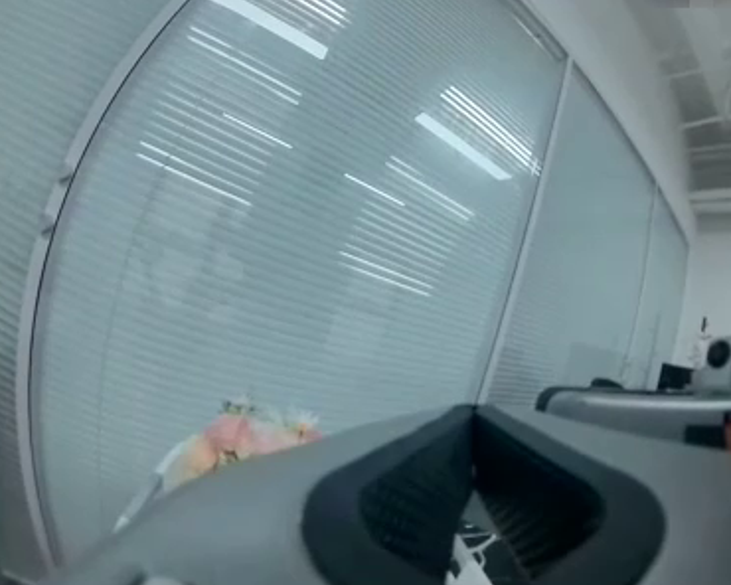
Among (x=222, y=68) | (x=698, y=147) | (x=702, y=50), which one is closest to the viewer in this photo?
(x=222, y=68)

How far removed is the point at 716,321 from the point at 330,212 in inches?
111.26

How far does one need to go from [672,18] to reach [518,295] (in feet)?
7.75

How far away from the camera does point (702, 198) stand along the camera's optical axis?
1349mm

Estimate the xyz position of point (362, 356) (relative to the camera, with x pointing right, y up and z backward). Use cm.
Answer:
(-1.0, -15.6, -74.1)

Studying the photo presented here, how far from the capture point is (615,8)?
2.954ft

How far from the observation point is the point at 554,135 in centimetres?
84.9

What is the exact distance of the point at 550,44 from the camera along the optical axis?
2.639 feet

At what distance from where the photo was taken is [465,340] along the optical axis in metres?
0.83

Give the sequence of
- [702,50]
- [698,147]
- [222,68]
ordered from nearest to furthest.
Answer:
[222,68]
[702,50]
[698,147]

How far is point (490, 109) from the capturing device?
0.77m

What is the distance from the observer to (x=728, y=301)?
121.5 centimetres

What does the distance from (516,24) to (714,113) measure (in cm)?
225.2

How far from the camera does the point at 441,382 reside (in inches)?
32.52

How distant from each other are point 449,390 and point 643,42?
2584mm

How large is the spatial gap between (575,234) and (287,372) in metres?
1.09

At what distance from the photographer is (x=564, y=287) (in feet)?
3.10

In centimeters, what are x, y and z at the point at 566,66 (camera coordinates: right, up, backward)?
(77.1, 96.2, -83.6)

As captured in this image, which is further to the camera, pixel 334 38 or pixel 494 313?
pixel 494 313

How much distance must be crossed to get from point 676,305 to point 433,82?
2360 mm

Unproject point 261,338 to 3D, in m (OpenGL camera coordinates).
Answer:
(-0.222, -0.099, -0.659)

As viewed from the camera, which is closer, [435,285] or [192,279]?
[192,279]
